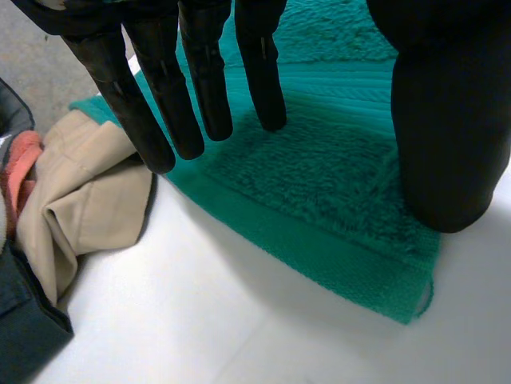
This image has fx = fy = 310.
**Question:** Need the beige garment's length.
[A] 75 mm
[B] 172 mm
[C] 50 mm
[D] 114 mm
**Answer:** [D]

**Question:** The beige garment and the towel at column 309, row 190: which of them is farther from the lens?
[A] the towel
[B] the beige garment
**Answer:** [B]

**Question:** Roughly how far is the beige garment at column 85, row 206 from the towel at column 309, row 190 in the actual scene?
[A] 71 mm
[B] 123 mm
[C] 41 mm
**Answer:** [B]

